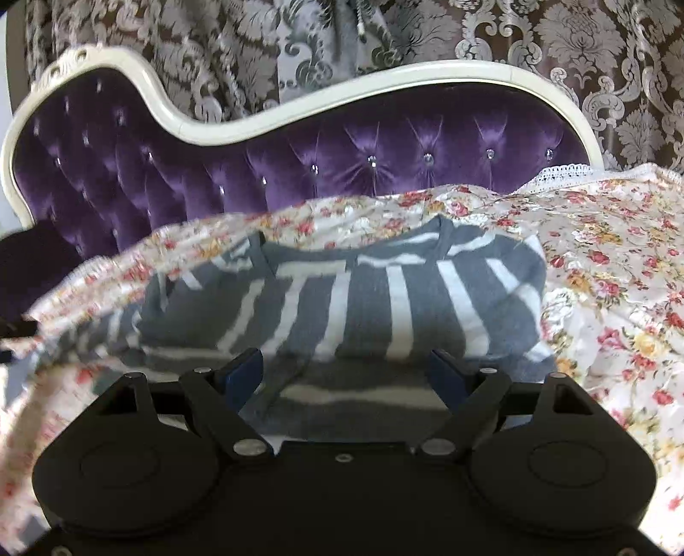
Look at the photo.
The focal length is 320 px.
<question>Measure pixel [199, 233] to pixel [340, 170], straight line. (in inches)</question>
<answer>Approx. 9.8 inches.</answer>
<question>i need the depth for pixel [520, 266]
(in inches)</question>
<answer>Approx. 8.9 inches.</answer>
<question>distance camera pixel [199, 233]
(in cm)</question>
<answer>Approx. 47.9 centimeters.</answer>
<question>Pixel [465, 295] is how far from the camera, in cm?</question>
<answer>Approx. 21.7 centimeters.</answer>
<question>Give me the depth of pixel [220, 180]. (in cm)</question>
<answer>Approx. 54.2 centimeters.</answer>
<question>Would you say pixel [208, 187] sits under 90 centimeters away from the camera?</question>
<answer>Yes.</answer>
